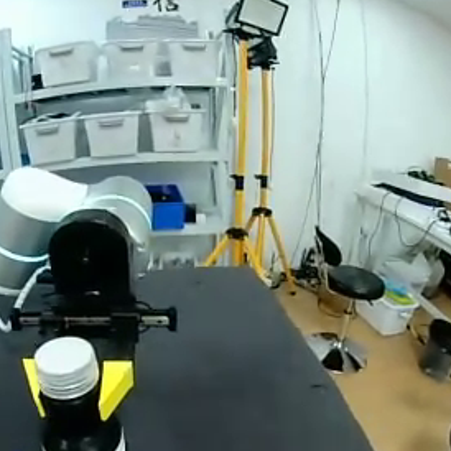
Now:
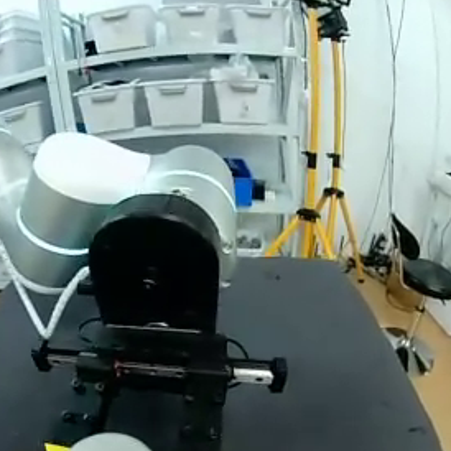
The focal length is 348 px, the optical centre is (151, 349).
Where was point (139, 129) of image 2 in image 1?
[78, 159]
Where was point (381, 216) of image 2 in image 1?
[309, 231]
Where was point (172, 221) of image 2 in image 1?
[101, 224]
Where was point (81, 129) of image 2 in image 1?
[25, 160]
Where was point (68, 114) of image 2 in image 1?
[14, 146]
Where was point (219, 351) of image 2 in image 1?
[132, 305]
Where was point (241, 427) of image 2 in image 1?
[166, 392]
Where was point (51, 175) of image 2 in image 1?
[17, 201]
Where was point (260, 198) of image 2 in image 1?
[192, 220]
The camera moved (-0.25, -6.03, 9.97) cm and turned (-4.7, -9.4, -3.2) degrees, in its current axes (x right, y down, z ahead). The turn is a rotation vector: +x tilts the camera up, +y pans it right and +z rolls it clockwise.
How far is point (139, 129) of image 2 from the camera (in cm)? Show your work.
Same point in image 1: (78, 159)
Lens distortion: too large to triangulate
Estimated depth ~ 142.0 cm
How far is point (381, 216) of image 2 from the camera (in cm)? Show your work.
Same point in image 1: (309, 231)
Lens distortion: too large to triangulate
Estimated depth ~ 191.8 cm
